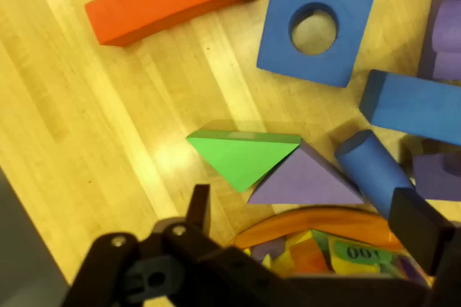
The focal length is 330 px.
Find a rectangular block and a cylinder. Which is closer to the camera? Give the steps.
Rectangular block: pixel (436, 110), depth ≈ 22.5 cm
Cylinder: pixel (369, 166), depth ≈ 26.0 cm
Comparison: 22.5 < 26.0
Closer: rectangular block
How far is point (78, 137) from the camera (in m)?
0.370
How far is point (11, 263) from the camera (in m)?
1.879
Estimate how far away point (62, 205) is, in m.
0.405
